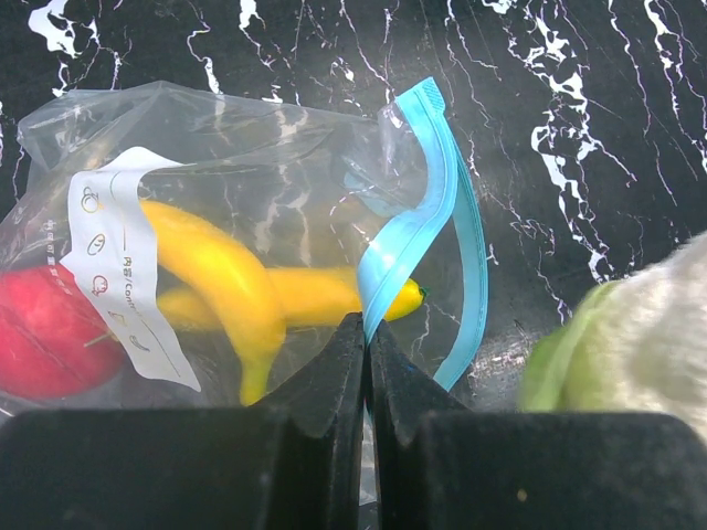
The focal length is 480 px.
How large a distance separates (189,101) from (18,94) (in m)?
0.105

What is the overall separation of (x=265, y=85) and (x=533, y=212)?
21.1 cm

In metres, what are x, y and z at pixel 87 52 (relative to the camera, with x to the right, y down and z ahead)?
(-0.174, -0.140, 0.319)

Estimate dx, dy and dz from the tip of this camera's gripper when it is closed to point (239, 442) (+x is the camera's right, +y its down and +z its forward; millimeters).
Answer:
(-12, -7, -117)

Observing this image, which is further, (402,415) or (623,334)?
(623,334)

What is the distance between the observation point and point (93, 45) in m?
0.320

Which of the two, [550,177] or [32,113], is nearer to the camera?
[32,113]

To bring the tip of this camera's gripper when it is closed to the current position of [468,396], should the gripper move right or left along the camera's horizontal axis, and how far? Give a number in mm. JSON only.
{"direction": "right", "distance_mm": 76}

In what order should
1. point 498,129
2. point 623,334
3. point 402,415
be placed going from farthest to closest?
point 498,129 → point 623,334 → point 402,415

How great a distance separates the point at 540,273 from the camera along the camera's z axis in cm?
34.1

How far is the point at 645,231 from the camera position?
35.5 centimetres

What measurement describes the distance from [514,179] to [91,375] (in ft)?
0.971

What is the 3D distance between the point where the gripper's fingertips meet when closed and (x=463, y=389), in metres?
0.201

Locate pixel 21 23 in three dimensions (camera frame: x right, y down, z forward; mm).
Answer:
(-215, -156, 316)

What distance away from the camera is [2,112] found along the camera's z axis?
0.309 metres

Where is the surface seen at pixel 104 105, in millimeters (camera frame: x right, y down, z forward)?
(-161, -104, 315)

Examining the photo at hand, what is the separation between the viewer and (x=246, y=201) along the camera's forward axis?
1.015 feet

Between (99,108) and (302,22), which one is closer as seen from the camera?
(99,108)

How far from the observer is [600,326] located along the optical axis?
0.125m

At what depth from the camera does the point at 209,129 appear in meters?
0.320

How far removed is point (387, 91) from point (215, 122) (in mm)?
121

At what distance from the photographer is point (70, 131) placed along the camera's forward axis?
31.1cm

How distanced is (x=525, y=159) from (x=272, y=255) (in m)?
0.199

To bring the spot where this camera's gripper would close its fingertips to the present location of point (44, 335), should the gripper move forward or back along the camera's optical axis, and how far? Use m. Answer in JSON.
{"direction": "forward", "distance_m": 0.092}

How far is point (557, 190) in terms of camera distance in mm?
350

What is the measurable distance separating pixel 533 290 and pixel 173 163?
10.16 inches

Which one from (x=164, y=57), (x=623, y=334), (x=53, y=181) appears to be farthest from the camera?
(x=164, y=57)
